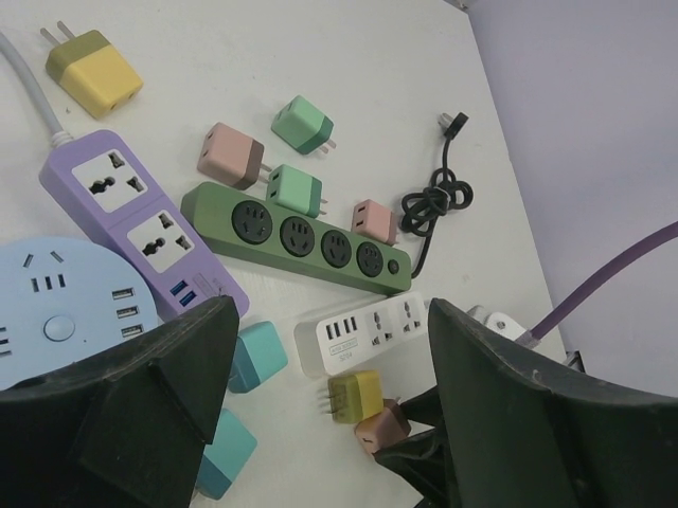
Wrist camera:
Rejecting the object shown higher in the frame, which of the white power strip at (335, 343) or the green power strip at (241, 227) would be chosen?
The white power strip.

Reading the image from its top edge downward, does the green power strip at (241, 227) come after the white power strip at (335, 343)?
No.

